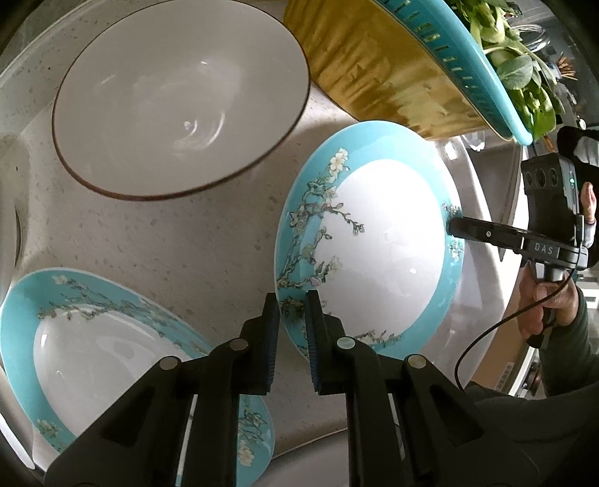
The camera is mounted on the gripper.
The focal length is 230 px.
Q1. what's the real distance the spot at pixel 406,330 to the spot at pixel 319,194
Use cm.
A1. 15.6 centimeters

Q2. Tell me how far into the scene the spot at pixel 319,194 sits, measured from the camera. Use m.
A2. 0.138 meters

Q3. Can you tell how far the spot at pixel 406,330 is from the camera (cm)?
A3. 19.4 centimeters

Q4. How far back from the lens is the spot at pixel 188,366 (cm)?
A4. 6.3 centimeters

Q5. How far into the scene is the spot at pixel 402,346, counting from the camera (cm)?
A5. 18.8 centimeters

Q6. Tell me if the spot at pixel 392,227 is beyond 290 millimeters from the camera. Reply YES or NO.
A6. NO

